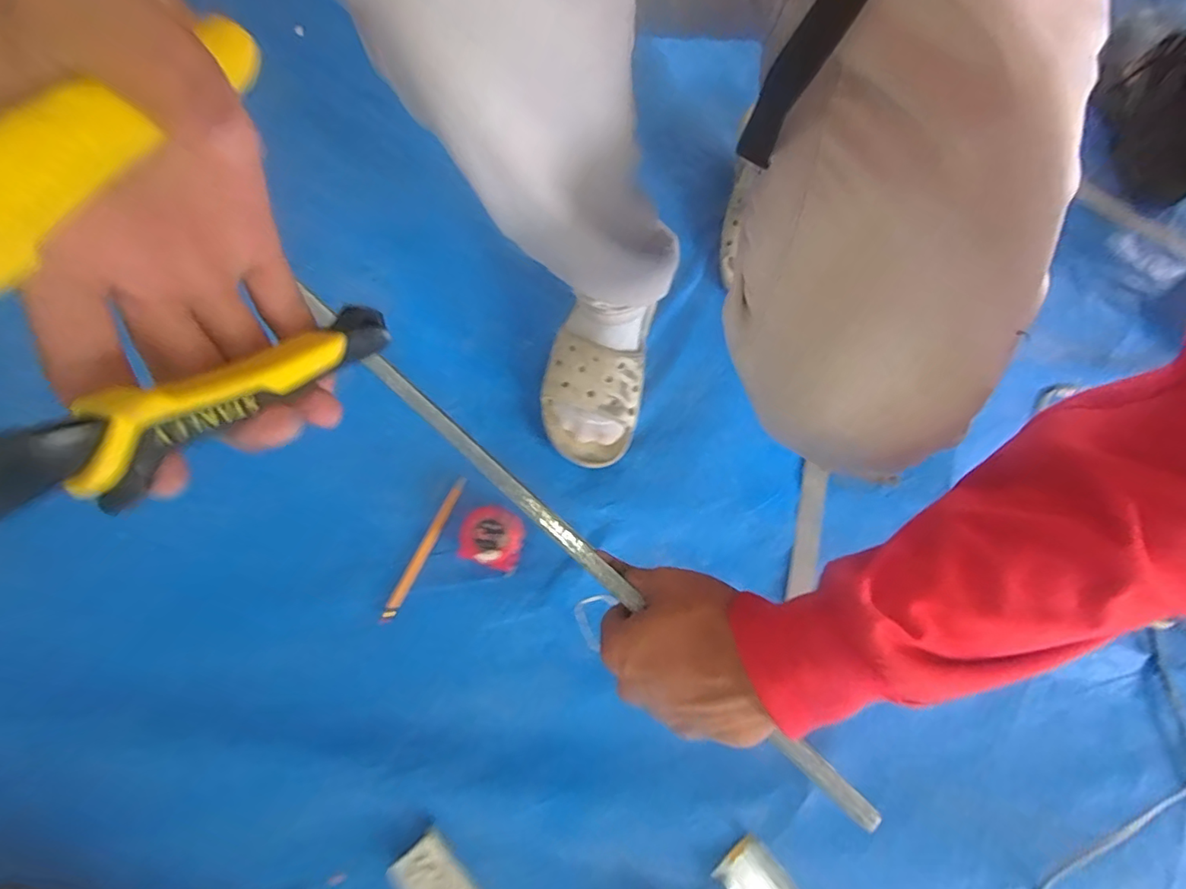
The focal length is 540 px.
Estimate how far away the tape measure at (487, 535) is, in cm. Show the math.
Edge pixels: (460, 525), (522, 547)
True size across the line of sight ~ 7.0 cm
Apparent size = sqrt((522 - 460)**2 + (547 - 525)**2) = 66 px
Distance from the camera = focal length * true size / apparent size = 540 * 7.0 / 66 = 57.3 cm
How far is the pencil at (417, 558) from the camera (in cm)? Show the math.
Edge pixels: (463, 479), (383, 621)
True size across the line of sight ~ 17.8 cm
Apparent size = sqrt((463 - 383)**2 + (621 - 479)**2) = 163 px
Distance from the camera = focal length * true size / apparent size = 540 * 17.8 / 163 = 59.0 cm
